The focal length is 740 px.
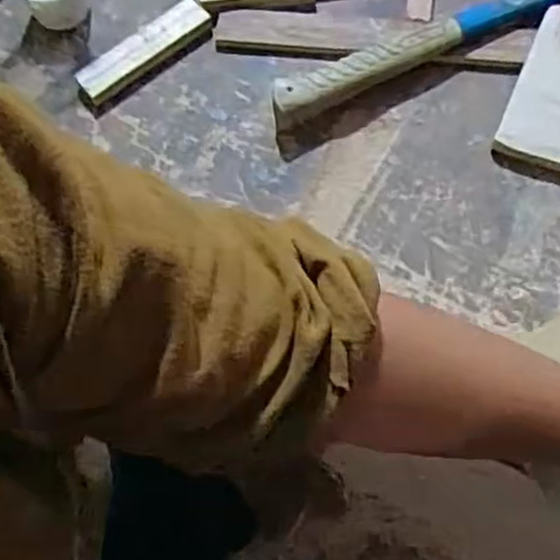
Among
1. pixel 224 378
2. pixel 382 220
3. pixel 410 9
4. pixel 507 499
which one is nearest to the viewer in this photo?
pixel 224 378

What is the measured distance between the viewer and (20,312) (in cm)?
21.2

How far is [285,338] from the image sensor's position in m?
0.310

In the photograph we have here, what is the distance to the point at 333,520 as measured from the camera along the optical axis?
1.204 metres

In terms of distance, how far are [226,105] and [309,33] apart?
8.8 cm

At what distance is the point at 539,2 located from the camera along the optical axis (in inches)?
21.52

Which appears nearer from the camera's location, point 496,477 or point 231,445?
point 231,445

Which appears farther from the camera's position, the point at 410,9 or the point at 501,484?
the point at 501,484

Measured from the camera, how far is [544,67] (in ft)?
1.739

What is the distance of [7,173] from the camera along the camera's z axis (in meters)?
0.216

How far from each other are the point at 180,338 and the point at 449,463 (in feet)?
3.283

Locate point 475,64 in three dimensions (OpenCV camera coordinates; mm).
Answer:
(149, -164, 551)

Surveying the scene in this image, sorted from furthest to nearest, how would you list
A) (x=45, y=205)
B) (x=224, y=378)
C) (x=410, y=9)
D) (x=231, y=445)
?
(x=410, y=9), (x=231, y=445), (x=224, y=378), (x=45, y=205)

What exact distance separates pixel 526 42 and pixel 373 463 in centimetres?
81.1

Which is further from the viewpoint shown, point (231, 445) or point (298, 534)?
point (298, 534)

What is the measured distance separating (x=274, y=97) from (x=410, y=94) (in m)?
0.106

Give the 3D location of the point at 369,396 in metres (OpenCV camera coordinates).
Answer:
(0.044, 0.057, 0.367)

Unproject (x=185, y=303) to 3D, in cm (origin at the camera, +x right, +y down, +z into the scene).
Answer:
(-3.4, 0.8, 26.6)

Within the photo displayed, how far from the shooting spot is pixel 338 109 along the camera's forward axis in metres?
0.546

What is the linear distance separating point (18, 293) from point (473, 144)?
0.402 m

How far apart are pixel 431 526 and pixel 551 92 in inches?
33.04

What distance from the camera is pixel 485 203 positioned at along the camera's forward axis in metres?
0.517

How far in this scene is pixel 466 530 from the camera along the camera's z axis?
1.162 m
